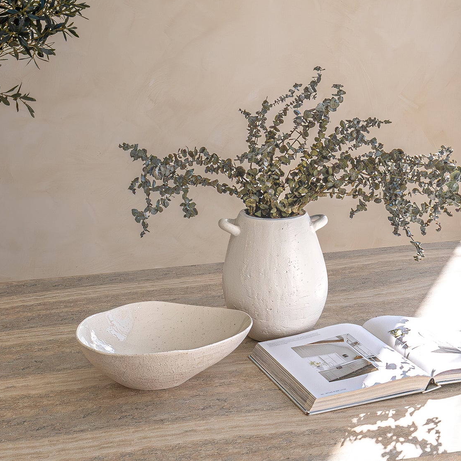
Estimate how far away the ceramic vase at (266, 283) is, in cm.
160.9
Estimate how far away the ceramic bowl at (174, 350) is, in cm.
158.1
